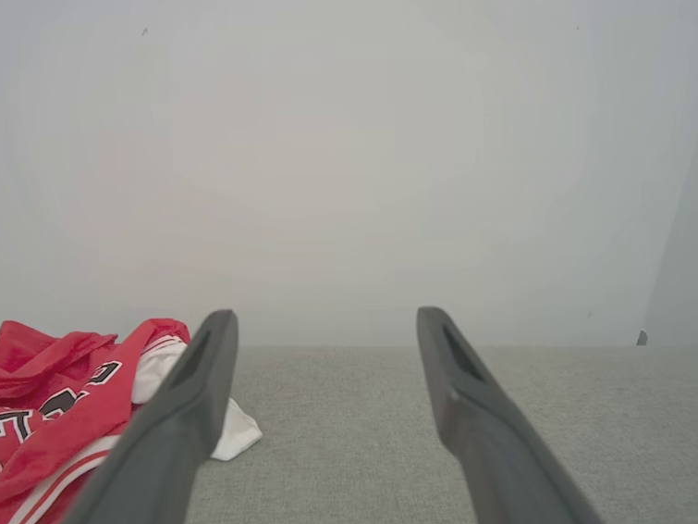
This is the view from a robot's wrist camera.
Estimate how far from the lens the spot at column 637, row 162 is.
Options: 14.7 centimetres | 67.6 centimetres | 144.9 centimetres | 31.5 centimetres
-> 67.6 centimetres
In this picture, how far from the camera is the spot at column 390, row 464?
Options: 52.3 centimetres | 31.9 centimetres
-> 31.9 centimetres
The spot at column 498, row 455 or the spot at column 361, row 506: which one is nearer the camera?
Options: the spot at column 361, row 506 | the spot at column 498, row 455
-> the spot at column 498, row 455
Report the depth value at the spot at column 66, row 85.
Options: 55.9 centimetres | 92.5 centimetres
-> 55.9 centimetres
